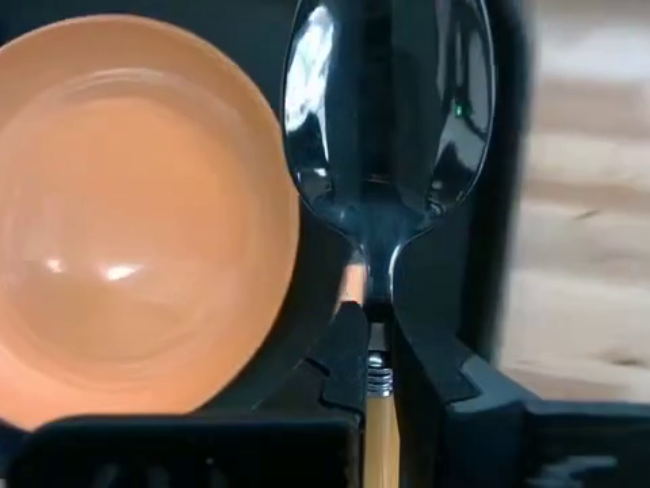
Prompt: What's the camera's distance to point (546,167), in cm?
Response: 27.7 cm

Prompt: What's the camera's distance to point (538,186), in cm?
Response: 27.7 cm

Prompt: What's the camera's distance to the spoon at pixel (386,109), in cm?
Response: 10.0 cm

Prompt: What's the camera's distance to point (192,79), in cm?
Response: 27.6 cm

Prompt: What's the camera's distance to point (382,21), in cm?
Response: 9.6 cm

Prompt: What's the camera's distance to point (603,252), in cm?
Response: 27.1 cm

